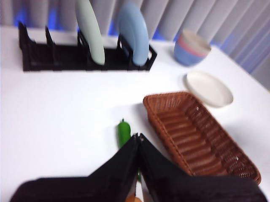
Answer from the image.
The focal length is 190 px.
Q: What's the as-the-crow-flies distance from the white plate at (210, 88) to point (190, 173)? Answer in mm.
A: around 471 millimetres
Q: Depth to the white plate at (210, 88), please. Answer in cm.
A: around 76 centimetres
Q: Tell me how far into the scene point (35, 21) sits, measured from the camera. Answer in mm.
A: around 633 millimetres
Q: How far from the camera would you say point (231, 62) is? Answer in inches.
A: around 42 inches
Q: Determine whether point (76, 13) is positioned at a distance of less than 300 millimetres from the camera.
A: no
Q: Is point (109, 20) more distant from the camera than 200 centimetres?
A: no
